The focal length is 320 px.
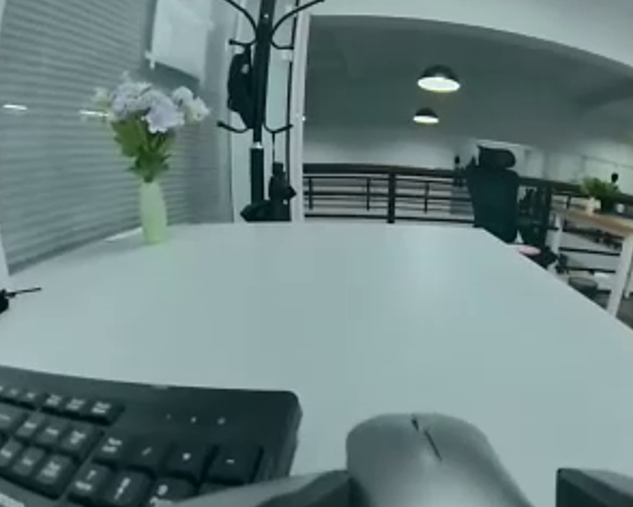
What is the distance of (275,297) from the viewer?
0.393 meters

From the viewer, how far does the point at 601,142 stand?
439.2cm

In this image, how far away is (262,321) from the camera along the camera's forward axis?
336 mm

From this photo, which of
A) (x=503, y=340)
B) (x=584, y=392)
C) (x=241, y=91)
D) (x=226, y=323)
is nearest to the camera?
(x=584, y=392)

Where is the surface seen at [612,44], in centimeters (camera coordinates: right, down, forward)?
(212.6, -190.3, 174.1)

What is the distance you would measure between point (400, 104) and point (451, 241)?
6.267 meters

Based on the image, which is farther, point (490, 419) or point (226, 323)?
point (226, 323)

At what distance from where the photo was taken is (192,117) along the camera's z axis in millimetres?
667

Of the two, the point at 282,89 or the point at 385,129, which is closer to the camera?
the point at 282,89

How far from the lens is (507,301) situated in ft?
1.068

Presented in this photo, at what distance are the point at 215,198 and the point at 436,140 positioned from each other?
5741 mm

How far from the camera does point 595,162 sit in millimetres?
4489

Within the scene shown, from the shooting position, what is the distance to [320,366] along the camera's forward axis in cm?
24.5

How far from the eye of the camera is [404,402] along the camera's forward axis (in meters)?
0.191

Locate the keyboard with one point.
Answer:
(43, 447)

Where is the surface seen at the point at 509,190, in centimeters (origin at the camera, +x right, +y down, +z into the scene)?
(133.5, -51.6, 206.4)

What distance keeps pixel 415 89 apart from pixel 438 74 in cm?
260.8

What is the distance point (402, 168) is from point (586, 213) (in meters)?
1.439
